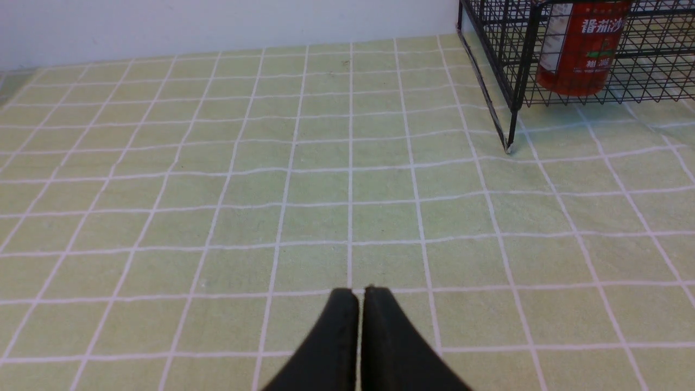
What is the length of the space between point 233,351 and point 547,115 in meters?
0.32

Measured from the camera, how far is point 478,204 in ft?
1.14

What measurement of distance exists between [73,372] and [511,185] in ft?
0.99

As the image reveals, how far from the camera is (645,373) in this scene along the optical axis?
0.817 feet

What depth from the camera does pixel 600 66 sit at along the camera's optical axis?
35.4cm

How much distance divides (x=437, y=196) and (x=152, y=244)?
202mm

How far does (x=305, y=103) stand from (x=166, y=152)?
0.438 ft

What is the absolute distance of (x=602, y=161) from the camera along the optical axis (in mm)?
376

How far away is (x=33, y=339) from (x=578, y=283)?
12.53 inches

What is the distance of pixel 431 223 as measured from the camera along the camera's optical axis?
33.6 cm

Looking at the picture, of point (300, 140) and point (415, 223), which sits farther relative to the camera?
point (300, 140)

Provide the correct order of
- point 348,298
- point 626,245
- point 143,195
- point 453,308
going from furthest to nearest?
point 143,195
point 626,245
point 453,308
point 348,298

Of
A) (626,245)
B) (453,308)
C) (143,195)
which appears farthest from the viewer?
(143,195)

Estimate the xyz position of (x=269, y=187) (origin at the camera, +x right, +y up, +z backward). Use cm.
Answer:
(-6.1, 1.1, -37.3)

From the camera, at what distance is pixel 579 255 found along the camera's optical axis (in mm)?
308

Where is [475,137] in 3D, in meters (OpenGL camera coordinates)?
(0.104, 0.054, -0.407)

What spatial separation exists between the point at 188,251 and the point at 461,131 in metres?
0.24

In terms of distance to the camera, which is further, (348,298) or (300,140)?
(300,140)

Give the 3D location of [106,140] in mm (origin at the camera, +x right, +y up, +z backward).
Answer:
(-212, 53, -430)

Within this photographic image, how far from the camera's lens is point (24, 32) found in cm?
53.1

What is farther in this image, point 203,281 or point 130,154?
point 130,154

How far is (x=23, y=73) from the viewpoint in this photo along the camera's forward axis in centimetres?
53.8

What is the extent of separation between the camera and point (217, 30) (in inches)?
21.30
